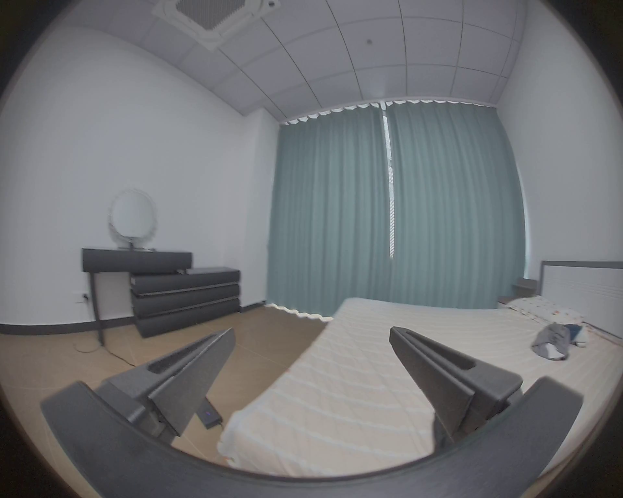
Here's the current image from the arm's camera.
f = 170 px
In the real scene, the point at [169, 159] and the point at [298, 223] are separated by 1.74 m, point to point.
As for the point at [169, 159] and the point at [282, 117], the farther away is the point at [282, 117].
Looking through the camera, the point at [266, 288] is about 2.39 m away.
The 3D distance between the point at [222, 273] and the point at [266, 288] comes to 0.77 m.
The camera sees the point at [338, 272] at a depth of 1.96 m.
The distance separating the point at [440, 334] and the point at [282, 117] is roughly 3.22 m.
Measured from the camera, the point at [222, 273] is 1.77 m away.
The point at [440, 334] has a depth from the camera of 0.73 m.
